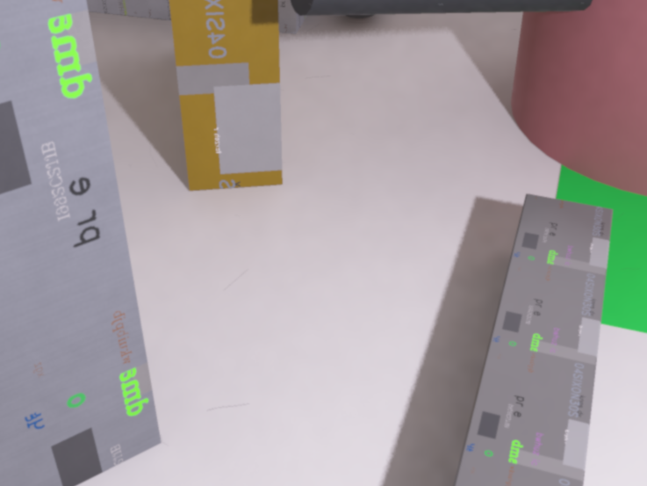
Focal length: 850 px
Find the depth of the spot at x=425, y=15. I need it in inches.
26.7 inches
Which has more distance from the camera: the spot at x=406, y=449 or the spot at x=106, y=295?
the spot at x=406, y=449
Judge whether the spot at x=138, y=421 lies more than 26 inches away from the camera.
no
Depth to the spot at x=82, y=481, please. I need it in inches.
12.9 inches
What depth would a depth sensor at the camera report for the spot at x=145, y=340 (inches)?
15.3 inches
